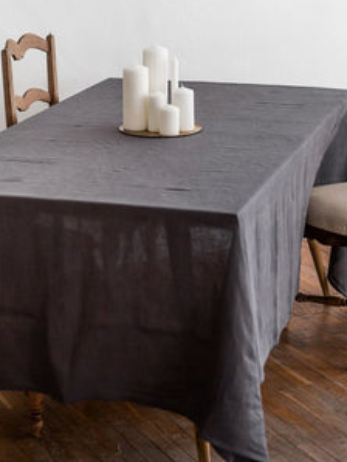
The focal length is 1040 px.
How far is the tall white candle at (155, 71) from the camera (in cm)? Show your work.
Edges: (156, 44), (155, 92)
Actual span: about 15.6 cm
Span in the image = sqrt((156 - 155)^2 + (92 - 44)^2) = 48 px
Depth = focal length * actual span / span in the image = 1040 * 15.6 / 48 = 338.0 cm
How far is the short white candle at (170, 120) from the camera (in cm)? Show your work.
Edges: (169, 104), (169, 137)
Actual span: about 9.8 cm
Span in the image = 137 - 104 = 33 px
Depth = focal length * actual span / span in the image = 1040 * 9.8 / 33 = 308.8 cm
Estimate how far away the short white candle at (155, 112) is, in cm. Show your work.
Edges: (159, 92), (150, 132)
Actual span: about 12.3 cm
Span in the image = sqrt((159 - 150)^2 + (132 - 92)^2) = 41 px
Depth = focal length * actual span / span in the image = 1040 * 12.3 / 41 = 312.0 cm
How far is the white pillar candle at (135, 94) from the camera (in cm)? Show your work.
Edges: (135, 65), (135, 132)
Actual span: about 20.2 cm
Span in the image = 132 - 65 = 67 px
Depth = focal length * actual span / span in the image = 1040 * 20.2 / 67 = 313.6 cm
